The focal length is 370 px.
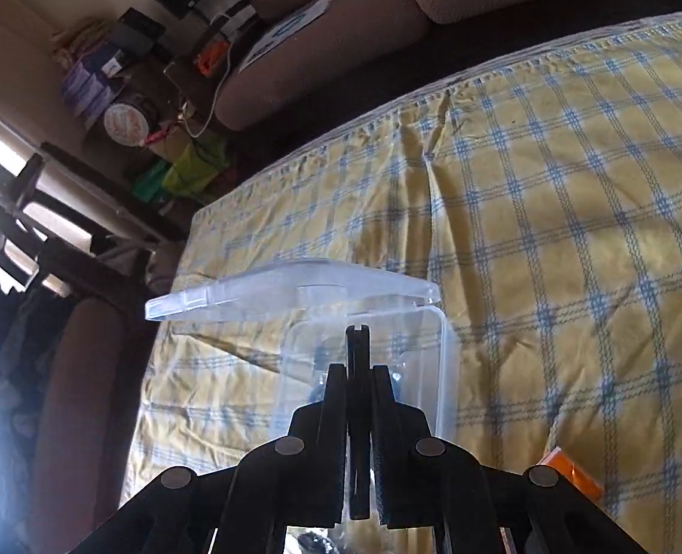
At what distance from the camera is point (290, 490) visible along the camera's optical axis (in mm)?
72

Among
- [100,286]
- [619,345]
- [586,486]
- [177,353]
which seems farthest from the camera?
[100,286]

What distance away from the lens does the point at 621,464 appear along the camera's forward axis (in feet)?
0.359

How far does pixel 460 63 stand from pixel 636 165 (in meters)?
0.672

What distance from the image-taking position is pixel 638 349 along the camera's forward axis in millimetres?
127

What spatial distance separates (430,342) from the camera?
0.198 meters

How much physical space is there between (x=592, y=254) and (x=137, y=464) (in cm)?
44.0

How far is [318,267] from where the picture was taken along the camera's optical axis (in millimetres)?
99

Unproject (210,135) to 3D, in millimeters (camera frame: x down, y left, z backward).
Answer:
(-467, 436, -1103)

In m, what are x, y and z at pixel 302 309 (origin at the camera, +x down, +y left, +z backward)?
(0.023, 0.027, -0.260)

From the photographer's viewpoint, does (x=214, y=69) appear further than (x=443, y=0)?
Yes

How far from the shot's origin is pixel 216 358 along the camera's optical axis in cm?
30.0

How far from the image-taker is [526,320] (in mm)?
171

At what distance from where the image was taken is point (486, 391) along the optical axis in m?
0.166

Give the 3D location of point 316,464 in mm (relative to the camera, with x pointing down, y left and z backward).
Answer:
(44, 6, -78)

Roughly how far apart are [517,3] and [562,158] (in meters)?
0.620

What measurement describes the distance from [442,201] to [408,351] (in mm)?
104

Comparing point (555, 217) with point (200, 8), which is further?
point (200, 8)

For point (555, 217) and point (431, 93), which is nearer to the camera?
point (555, 217)

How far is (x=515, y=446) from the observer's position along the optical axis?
14.4 centimetres

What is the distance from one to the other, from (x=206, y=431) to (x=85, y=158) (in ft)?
5.463

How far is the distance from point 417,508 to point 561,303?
140 millimetres

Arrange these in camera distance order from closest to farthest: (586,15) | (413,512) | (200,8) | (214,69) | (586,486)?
(413,512) < (586,486) < (586,15) < (214,69) < (200,8)
